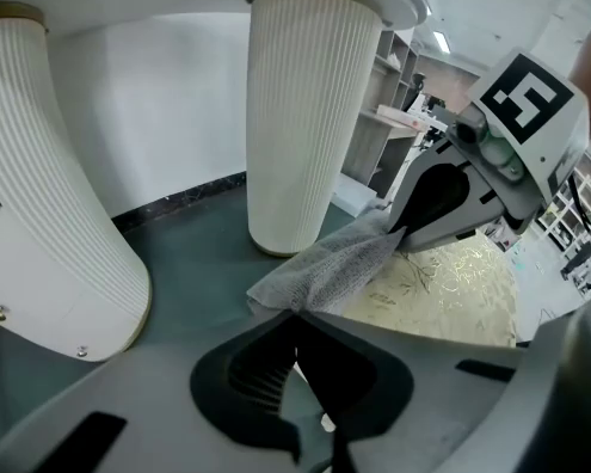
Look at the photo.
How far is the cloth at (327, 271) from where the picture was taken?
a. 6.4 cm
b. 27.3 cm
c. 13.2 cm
c
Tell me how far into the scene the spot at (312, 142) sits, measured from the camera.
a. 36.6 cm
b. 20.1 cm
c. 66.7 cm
a
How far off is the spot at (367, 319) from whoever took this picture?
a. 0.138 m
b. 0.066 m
a
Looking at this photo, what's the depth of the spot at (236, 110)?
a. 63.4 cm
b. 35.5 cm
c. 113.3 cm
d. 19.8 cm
a
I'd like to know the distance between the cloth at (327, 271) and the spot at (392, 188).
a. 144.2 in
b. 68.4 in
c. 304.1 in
b
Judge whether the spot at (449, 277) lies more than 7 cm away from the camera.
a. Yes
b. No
a
